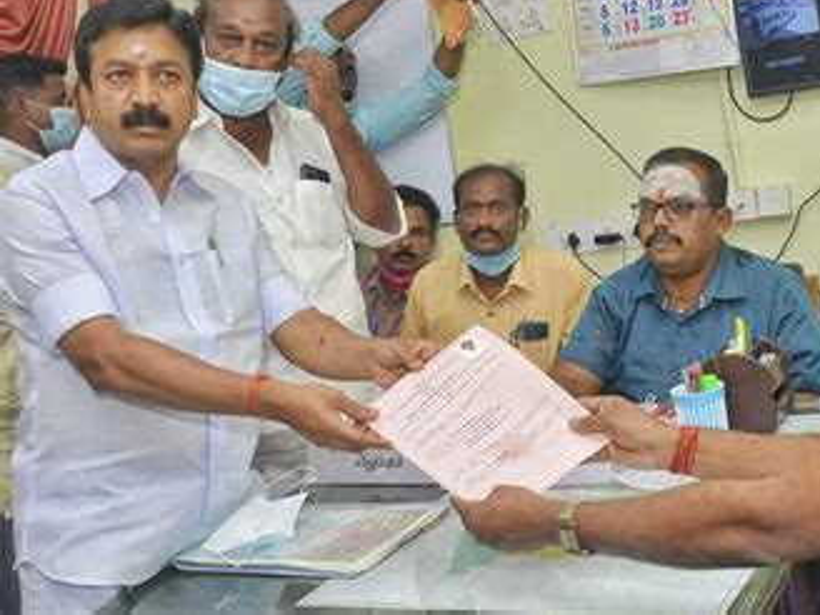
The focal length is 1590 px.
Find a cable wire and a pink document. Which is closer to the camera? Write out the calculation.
Cable wire: at (558, 93), depth ≈ 335.7 cm
Pink document: at (483, 418), depth ≈ 181.7 cm
Compare the depths: 181.7 < 335.7
Closer to the camera: pink document
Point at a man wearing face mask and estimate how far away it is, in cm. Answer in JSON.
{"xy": [286, 163], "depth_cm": 257.9}
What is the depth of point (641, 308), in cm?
275.5
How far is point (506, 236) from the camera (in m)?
3.091
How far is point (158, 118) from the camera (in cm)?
193.9
